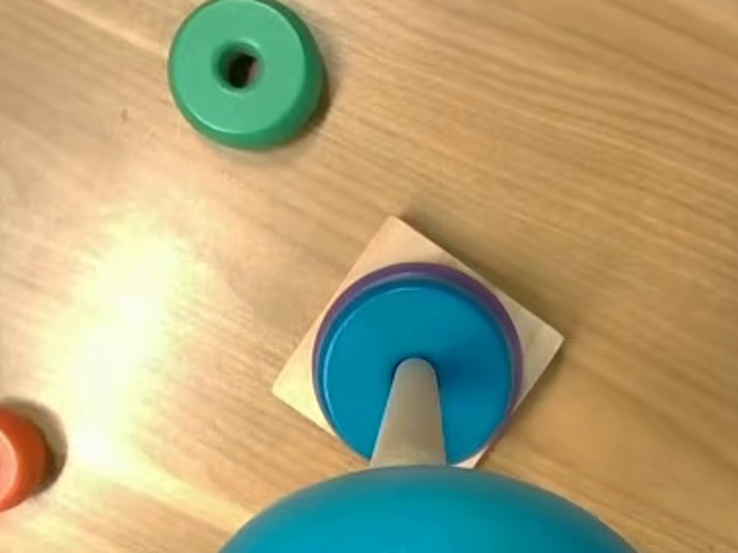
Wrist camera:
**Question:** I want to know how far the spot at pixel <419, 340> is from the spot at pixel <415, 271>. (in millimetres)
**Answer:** 29 mm.

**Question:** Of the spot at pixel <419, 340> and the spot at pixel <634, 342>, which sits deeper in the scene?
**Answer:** The spot at pixel <634, 342>.

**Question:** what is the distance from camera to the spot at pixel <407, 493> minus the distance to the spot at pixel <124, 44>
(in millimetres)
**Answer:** -240 mm.

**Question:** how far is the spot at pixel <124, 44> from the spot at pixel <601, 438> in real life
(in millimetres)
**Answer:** 252 mm.

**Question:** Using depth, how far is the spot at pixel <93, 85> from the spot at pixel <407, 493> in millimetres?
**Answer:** 285 mm.

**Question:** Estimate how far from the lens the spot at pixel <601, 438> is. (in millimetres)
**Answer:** 309 mm.

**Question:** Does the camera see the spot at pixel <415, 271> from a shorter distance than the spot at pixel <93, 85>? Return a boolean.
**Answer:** True

